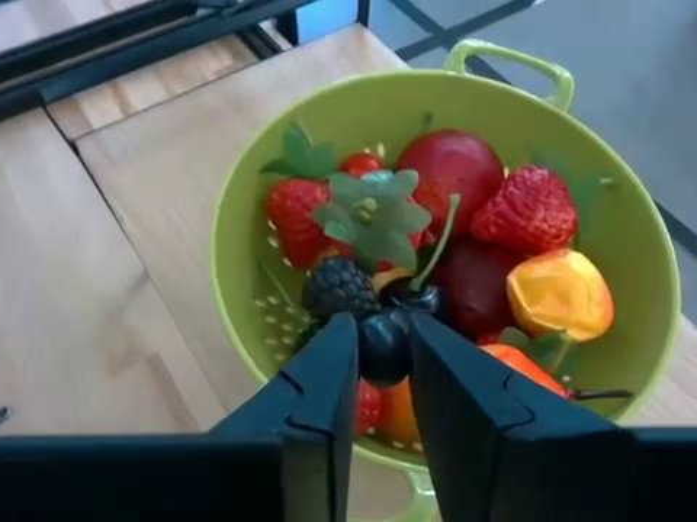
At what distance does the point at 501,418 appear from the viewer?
0.06 metres

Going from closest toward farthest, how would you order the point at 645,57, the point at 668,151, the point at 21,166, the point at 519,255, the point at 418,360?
1. the point at 418,360
2. the point at 519,255
3. the point at 21,166
4. the point at 668,151
5. the point at 645,57

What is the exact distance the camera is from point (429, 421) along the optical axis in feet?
0.31

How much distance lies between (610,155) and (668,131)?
189.2 cm

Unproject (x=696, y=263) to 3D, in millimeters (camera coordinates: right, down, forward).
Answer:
(1047, 7, 1422)

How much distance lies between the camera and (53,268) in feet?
1.24

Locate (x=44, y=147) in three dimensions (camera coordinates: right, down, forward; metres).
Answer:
(-0.286, -0.107, 0.440)

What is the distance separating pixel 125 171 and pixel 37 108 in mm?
306

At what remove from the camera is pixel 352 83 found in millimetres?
186

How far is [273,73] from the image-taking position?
29.0cm

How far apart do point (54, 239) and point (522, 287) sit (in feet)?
1.27

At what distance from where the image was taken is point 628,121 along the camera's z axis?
67.05 inches

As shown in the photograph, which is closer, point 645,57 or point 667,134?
point 667,134

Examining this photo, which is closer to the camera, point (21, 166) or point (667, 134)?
point (21, 166)

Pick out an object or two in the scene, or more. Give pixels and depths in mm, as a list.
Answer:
- small dark round berry (382, 353): 108 mm
- green colander (247, 189): 170 mm

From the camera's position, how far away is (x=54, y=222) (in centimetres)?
40.0

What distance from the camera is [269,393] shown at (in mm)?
69

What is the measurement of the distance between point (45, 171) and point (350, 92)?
365mm
